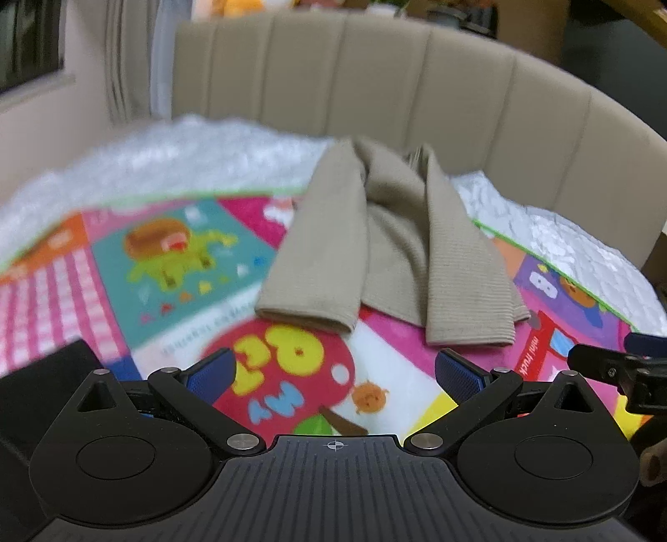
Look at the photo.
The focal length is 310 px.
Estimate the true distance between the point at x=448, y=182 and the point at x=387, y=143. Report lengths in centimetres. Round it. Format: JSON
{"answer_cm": 31}
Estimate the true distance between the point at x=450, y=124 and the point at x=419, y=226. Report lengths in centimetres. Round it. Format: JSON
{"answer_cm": 34}
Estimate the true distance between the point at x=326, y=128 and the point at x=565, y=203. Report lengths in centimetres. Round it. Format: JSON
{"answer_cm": 56}
